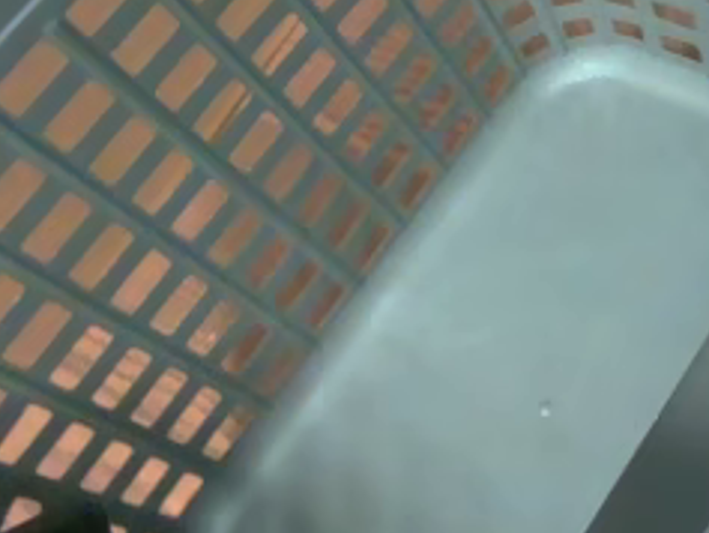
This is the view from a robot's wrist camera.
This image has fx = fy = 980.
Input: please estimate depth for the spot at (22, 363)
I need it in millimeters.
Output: 418mm
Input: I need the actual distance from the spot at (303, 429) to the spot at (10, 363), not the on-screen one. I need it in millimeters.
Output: 149mm
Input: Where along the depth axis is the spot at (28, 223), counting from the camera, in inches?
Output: 14.7in
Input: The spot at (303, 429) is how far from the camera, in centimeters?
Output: 50.0cm
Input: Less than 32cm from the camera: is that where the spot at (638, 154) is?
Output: no
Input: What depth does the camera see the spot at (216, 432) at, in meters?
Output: 0.487m
